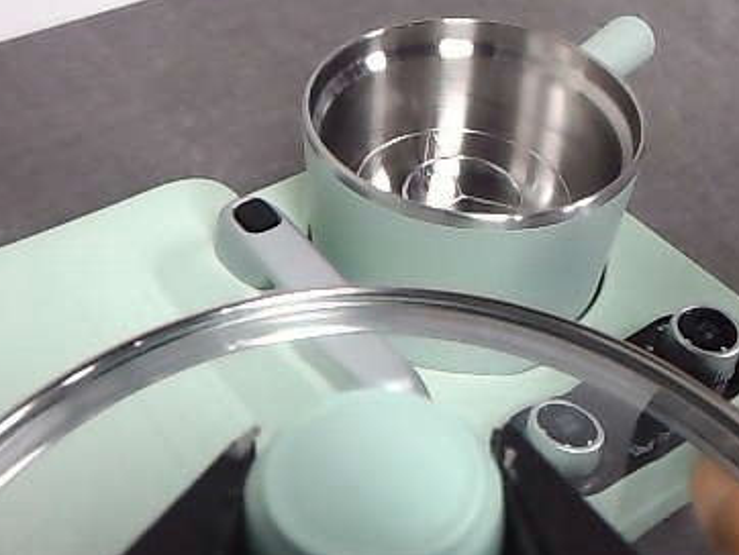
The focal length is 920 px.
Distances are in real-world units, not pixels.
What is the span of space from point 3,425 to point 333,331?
5.7 centimetres

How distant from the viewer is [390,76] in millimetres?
471

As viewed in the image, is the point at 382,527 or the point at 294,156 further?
the point at 294,156

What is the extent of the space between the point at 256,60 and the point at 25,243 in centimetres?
30.9

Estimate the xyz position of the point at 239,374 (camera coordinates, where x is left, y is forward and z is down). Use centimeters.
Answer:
(5.1, 36.9, 3.8)

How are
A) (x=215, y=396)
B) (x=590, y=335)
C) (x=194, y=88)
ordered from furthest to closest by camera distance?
(x=194, y=88) → (x=215, y=396) → (x=590, y=335)

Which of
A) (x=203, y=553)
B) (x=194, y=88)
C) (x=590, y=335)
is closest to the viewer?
(x=203, y=553)

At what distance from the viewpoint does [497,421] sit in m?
0.382

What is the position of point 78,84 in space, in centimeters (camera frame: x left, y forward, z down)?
(21.1, 67.1, -14.0)

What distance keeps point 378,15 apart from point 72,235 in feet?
1.291

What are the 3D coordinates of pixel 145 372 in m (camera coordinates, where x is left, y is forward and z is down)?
(0.038, 0.159, 0.016)

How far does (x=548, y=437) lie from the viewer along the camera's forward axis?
1.223ft

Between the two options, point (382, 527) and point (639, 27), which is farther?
point (639, 27)

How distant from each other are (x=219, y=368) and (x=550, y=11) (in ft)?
1.682

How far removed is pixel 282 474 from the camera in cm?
9.8

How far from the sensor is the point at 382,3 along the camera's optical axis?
763mm

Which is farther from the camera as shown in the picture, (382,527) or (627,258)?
(627,258)

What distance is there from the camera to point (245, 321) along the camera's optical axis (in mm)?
164

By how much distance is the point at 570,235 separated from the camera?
38.9 cm

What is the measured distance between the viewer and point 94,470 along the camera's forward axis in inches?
13.81

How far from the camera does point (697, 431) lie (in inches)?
6.00

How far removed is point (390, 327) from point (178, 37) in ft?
1.970

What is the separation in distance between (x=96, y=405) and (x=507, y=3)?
681 millimetres
